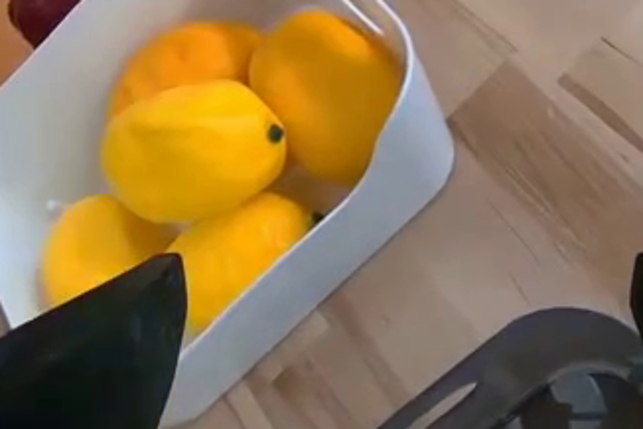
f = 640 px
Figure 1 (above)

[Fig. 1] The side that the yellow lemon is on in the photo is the left.
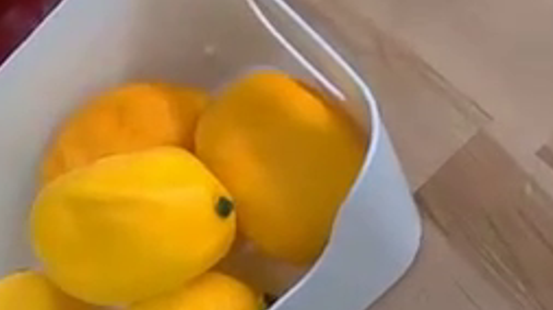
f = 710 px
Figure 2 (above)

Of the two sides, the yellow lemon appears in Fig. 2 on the left.
